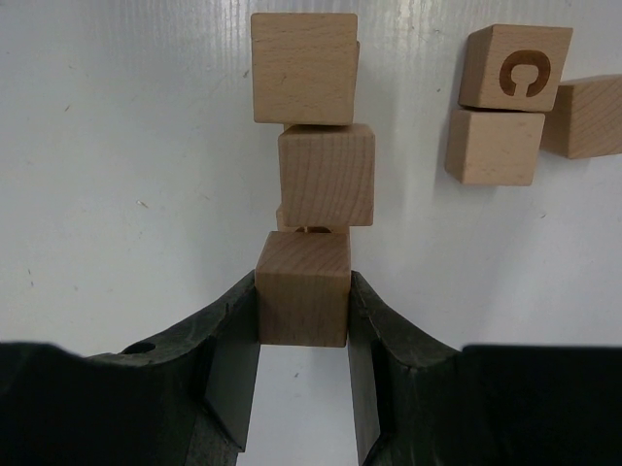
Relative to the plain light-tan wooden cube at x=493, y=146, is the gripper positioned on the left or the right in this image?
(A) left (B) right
(A) left
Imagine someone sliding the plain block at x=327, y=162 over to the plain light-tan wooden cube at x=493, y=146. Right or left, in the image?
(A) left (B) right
(B) right
